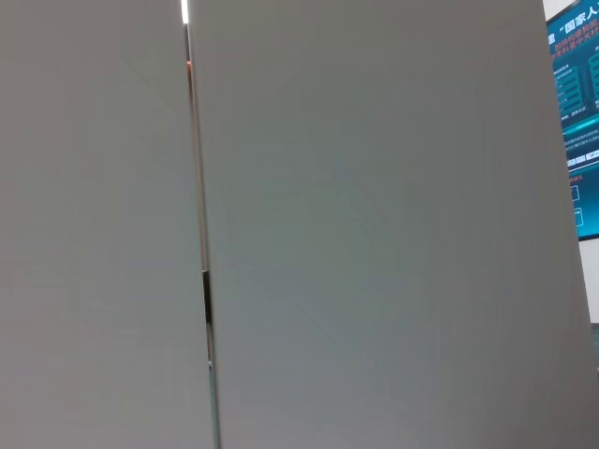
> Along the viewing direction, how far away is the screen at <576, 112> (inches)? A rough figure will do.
Estimated at 180 in.
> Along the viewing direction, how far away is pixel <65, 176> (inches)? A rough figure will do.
Estimated at 16 in.
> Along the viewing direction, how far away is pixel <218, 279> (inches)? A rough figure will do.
Estimated at 17 in.
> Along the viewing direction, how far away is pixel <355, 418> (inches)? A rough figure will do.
Estimated at 19 in.
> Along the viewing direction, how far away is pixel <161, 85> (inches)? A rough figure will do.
Estimated at 17 in.
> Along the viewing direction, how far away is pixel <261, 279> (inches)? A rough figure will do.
Estimated at 18 in.
